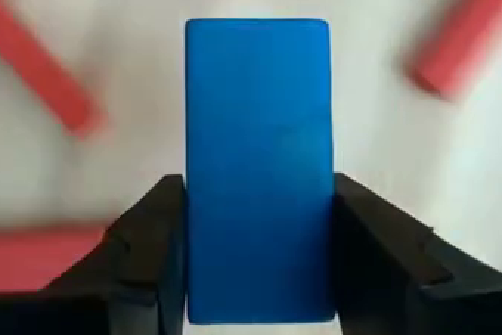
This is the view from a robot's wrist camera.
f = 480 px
Moving at the same steady speed straight from the camera, which could the gripper reach first, the blue block at pixel x=259, y=133 or the red block at pixel x=49, y=81? The blue block
Dragging both straight at the camera, does the blue block at pixel x=259, y=133 reach it before the red block at pixel x=49, y=81? Yes
If the red block at pixel x=49, y=81 is struck on the side facing away from the blue block at pixel x=259, y=133, which way does it get knocked from the camera's view, right or left? Right
If a tool sweeps the red block at pixel x=49, y=81 rightward in the camera image, does the red block at pixel x=49, y=81 get closer to the blue block at pixel x=259, y=133? Yes
